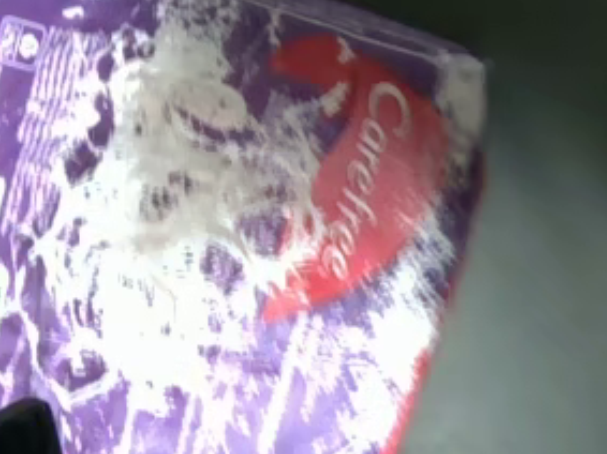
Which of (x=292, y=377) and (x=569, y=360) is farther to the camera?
(x=569, y=360)

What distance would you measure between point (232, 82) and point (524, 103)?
0.089 m

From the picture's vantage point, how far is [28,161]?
0.158 metres

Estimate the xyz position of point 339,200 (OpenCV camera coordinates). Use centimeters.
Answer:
(0.8, -0.6, 14.6)

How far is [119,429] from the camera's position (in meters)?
0.158

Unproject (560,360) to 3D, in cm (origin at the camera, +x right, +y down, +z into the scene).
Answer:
(7.4, 3.8, 19.4)

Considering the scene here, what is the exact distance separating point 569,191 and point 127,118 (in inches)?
4.68

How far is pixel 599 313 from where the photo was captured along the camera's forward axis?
19.0cm

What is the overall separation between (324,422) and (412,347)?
2.5 cm

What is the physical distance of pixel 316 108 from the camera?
0.477ft

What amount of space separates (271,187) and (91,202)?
3.9cm

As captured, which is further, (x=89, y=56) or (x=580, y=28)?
(x=580, y=28)

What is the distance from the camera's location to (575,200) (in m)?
0.189

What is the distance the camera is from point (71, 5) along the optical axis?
156 mm

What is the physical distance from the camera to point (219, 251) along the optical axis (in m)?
0.148

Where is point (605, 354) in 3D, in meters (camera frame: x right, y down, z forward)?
(0.086, 0.036, 0.190)

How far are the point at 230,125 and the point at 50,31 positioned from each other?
0.046 metres

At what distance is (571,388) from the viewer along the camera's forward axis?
19.3cm

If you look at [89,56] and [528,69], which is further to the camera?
[528,69]

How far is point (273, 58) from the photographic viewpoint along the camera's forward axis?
14.7cm

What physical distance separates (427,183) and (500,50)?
2.66 inches
